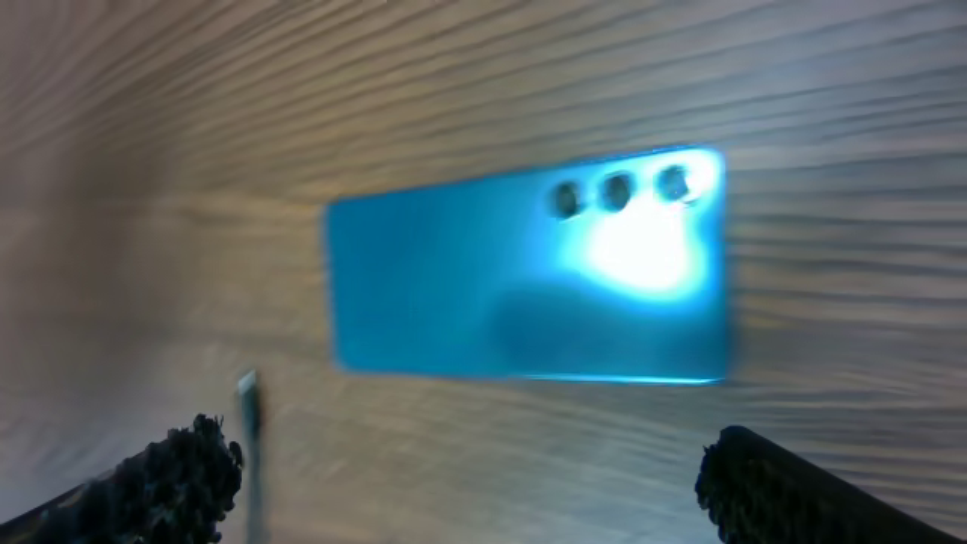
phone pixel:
(528, 280)
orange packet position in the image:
No orange packet in view.
